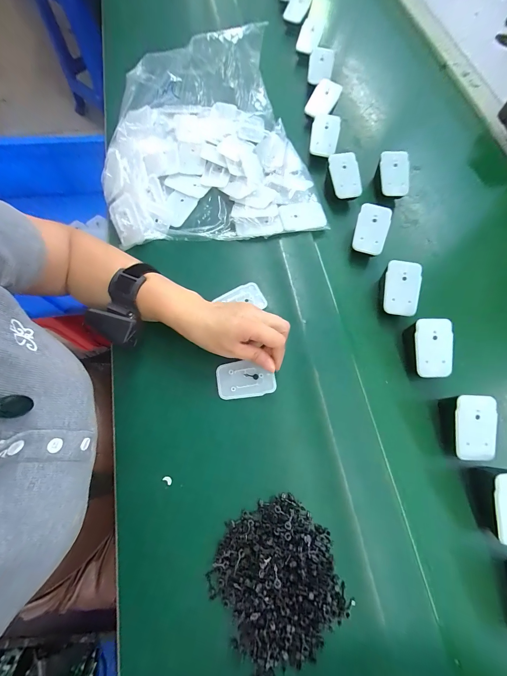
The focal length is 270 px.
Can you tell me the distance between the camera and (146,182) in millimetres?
403

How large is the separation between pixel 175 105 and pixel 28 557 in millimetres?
565

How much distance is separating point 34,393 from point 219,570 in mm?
239

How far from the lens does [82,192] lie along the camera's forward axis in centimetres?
67.6

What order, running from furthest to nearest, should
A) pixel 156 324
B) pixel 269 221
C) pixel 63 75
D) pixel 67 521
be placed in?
pixel 63 75 > pixel 269 221 > pixel 156 324 > pixel 67 521

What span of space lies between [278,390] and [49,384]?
23.2 centimetres

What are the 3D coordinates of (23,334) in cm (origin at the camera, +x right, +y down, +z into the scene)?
(-19.5, -0.3, 23.0)

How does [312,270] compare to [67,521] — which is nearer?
[67,521]

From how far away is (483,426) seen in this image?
0.291 m

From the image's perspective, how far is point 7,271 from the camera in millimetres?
238

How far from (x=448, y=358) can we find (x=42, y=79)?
6.144ft

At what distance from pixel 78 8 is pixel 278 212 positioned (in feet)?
3.793

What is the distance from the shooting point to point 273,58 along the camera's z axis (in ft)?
1.992

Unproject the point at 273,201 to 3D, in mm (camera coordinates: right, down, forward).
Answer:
(30, -203, 403)

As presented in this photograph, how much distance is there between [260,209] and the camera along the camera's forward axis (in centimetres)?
39.6

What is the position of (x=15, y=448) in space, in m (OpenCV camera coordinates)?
(-0.172, 0.080, 0.196)

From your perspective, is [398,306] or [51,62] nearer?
[398,306]

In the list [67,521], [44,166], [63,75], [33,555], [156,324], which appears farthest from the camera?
[63,75]

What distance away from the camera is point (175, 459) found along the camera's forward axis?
0.987 ft

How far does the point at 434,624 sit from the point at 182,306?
1.355 ft

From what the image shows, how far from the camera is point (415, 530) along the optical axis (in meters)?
0.299

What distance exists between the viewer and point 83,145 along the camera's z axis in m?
0.597
